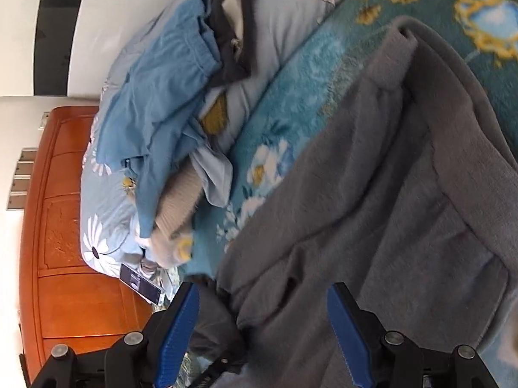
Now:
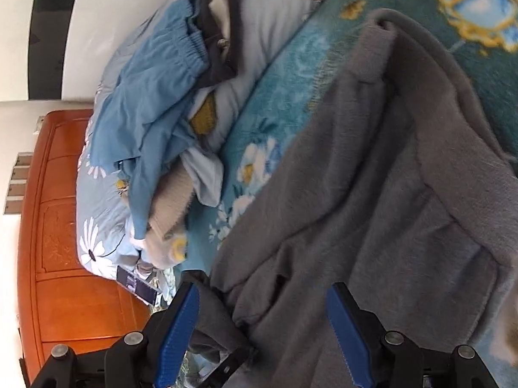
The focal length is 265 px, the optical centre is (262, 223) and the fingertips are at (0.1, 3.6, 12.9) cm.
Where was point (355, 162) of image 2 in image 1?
[372, 168]
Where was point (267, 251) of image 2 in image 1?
[279, 253]
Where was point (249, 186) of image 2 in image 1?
[259, 188]
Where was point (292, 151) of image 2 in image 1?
[307, 154]
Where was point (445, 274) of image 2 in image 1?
[459, 281]
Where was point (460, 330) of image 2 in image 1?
[470, 335]
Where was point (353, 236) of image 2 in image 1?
[366, 241]
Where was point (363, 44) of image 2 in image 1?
[385, 52]
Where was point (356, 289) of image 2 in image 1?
[370, 293]
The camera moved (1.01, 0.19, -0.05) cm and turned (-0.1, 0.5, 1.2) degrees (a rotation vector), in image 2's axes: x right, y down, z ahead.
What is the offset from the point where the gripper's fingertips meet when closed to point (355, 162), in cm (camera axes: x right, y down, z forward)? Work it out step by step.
In image 1: (372, 168)
Lens distortion: too large to triangulate
Depth ≈ 17.2 cm
Right of the camera ≈ 6.4 cm
Down from the camera ≈ -4.2 cm
From the fingertips = (right, down, depth) - fingertips = (6.4, -4.2, 17.2) - (0.1, 3.6, 12.9) = (6.3, -7.8, 4.3) cm
Would closing now pinch that exact spot? no
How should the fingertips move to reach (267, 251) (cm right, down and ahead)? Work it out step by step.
In image 1: (279, 253)
Lens distortion: small
Corrected for the turn = (279, 253) rotated by (0.1, -0.5, -1.2) degrees = (277, 252)
Parallax in x = 277 - 267 = 10 px
Pixels from centre = 277 - 262 = 15 px
Depth = (focal length · move right - pixels from centre · move ahead) / parallax = (265 · 1.01 - 15 · (-0.05)) / 10 = (267.65 - (-0.75)) / 10 = 268.4 / 10 = 26.8 cm
Right of the camera = (x - centre x) · depth / focal length = (267 - 262) · 26.8 / 265 = 0.5 cm
Down from the camera = (y - centre y) · depth / focal length = (251 - 223) · 26.8 / 265 = 2.8 cm
From the fingertips = (right, down, depth) - fingertips = (0.5, 2.8, 26.8) - (0.1, 3.6, 12.9) = (0.4, -0.8, 13.9) cm
Would closing now pinch that exact spot? no
